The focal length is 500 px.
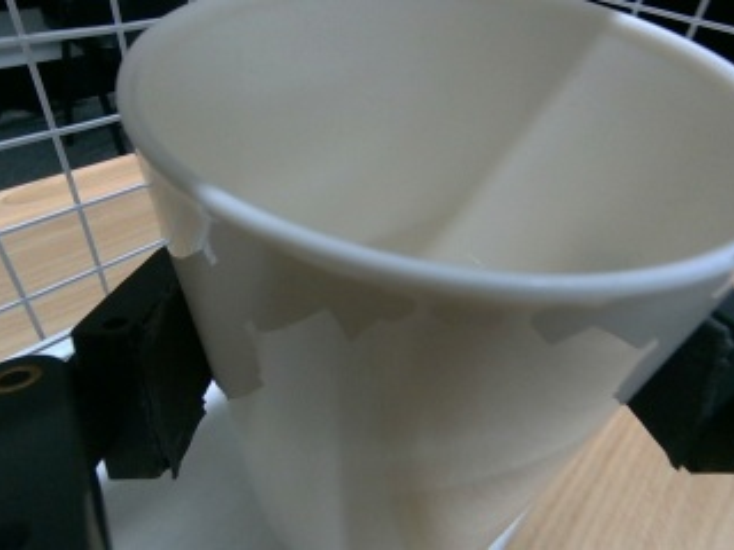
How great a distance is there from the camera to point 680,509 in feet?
0.54

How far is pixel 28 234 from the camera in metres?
0.25

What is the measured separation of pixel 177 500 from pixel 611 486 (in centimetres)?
14.2

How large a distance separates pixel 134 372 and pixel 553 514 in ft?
0.47

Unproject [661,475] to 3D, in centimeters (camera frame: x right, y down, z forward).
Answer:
(10.4, 7.1, 17.4)

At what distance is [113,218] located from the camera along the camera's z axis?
26.4cm

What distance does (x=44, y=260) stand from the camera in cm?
23.4

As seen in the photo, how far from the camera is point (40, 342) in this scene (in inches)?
7.42

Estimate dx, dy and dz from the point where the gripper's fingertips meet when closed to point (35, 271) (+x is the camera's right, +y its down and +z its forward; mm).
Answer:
(-163, -8, 114)

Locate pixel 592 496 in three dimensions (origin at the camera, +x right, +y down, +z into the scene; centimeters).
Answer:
(7.6, 7.4, 16.5)

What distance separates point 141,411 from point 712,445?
0.09 metres

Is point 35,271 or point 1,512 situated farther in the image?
point 35,271

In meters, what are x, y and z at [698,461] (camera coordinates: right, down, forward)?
(0.053, 0.030, 0.078)

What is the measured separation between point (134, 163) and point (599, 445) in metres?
0.31

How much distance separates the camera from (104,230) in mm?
256

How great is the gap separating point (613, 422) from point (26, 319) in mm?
237

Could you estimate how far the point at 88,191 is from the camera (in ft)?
0.95

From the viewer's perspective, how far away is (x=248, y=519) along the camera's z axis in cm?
14.7

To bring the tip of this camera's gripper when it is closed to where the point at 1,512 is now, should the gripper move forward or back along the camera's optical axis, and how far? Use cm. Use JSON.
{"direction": "back", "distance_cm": 6.3}

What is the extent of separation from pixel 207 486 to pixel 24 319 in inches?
4.44

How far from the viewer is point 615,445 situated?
18.2cm
